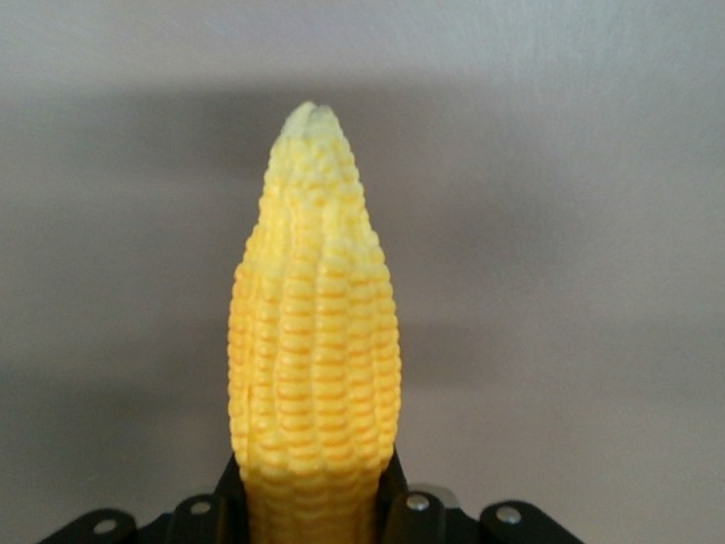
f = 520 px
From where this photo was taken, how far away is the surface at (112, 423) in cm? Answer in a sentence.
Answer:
The range from the camera to the surface at (112, 423) is 24.2 cm.
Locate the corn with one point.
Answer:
(312, 360)
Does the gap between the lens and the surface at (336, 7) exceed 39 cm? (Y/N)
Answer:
N
